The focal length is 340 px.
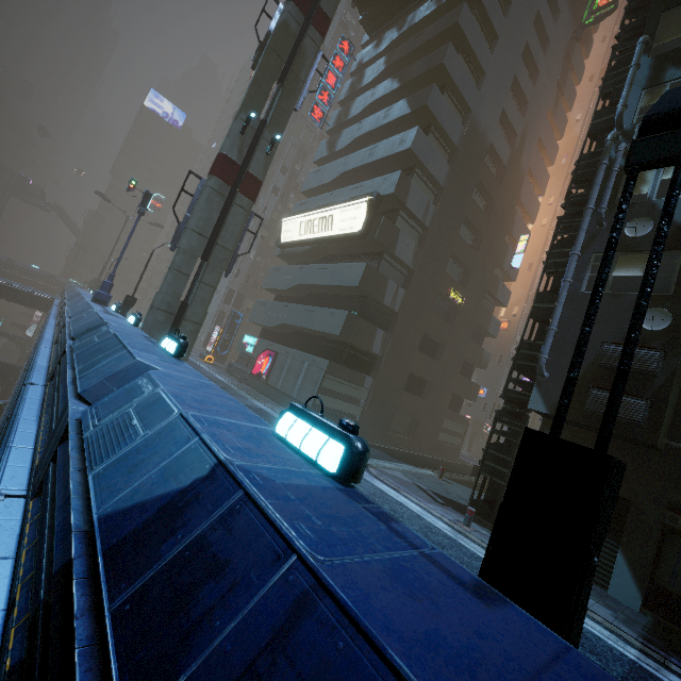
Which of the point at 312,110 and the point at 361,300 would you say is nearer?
the point at 361,300

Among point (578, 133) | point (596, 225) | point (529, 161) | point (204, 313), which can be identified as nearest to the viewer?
point (596, 225)

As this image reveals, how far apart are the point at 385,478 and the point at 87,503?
11.0m

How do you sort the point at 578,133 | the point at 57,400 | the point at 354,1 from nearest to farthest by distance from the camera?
1. the point at 57,400
2. the point at 354,1
3. the point at 578,133

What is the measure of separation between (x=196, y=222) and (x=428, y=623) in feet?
51.5

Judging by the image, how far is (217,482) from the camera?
238 cm

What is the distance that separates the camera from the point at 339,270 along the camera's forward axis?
2106 centimetres

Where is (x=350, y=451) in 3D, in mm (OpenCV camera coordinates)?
(90, 994, 3043)

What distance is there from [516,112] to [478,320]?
16.6 m

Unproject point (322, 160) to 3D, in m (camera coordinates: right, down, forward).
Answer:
(-1.49, -15.32, 28.92)

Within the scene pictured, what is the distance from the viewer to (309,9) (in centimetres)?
1598

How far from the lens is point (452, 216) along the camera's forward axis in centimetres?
2375

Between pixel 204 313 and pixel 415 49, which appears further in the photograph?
pixel 415 49

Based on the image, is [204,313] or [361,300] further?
[361,300]

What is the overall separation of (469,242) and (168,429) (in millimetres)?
27451

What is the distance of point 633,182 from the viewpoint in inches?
120

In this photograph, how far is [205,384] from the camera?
5574 mm

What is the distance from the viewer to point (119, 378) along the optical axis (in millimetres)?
5355

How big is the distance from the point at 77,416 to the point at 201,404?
1926 mm

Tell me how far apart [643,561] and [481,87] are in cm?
2758

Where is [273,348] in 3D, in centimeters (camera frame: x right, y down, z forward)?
(-460, 55, 2355)

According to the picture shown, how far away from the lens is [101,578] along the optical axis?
203 centimetres

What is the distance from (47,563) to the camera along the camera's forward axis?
9.21 ft
